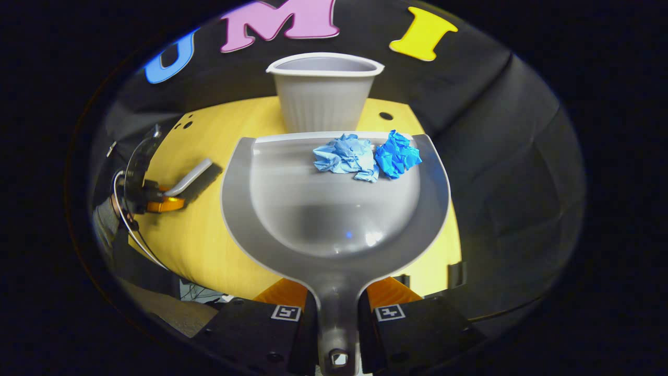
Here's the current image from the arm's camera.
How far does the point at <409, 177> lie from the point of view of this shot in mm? 164
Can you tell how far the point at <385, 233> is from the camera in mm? 147
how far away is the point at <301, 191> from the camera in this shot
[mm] 165
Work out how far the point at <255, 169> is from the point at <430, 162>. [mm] 188
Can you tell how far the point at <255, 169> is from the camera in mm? 170
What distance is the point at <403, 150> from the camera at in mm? 160
